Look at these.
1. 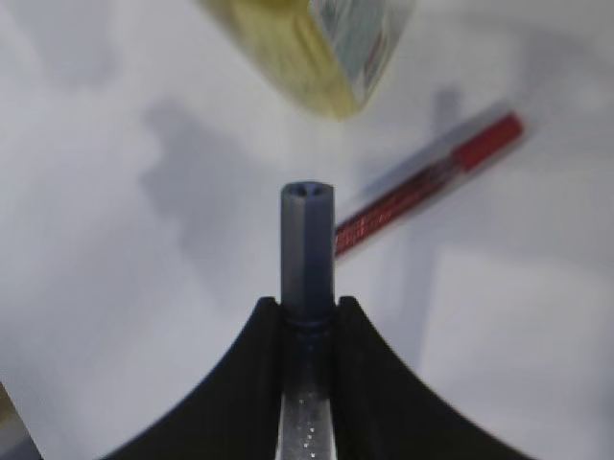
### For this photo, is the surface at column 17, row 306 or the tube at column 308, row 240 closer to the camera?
The tube at column 308, row 240

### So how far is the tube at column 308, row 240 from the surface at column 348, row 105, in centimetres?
Around 15.8 cm

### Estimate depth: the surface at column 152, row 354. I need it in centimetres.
Around 28.8 cm

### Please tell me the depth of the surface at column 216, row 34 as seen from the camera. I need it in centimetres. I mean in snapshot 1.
Around 28.7 cm

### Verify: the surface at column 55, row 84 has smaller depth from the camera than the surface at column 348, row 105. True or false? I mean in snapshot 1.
False

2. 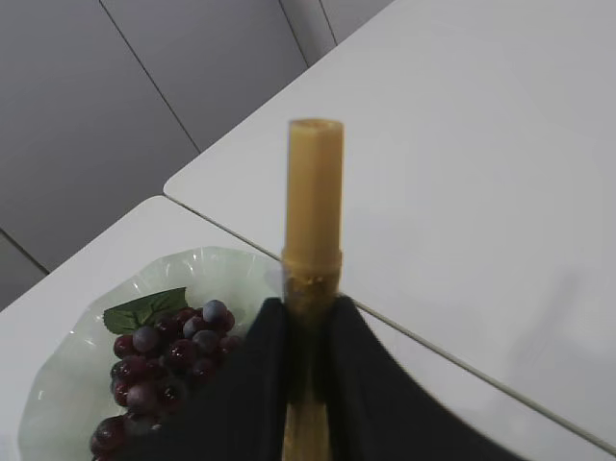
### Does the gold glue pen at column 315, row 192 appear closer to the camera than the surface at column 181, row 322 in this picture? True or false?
True

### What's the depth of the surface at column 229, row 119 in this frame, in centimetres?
Around 122.8 cm

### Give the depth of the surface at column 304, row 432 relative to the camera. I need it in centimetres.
Around 11.4 cm

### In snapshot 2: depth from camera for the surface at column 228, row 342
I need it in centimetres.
Around 34.6 cm

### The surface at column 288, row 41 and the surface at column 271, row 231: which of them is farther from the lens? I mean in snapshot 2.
The surface at column 288, row 41

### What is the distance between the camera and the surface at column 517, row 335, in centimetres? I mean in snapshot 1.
Around 23.5 cm

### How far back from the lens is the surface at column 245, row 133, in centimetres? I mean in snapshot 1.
Around 27.9 cm

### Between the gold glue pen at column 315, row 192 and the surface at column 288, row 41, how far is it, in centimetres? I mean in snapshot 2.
Around 129.1 cm

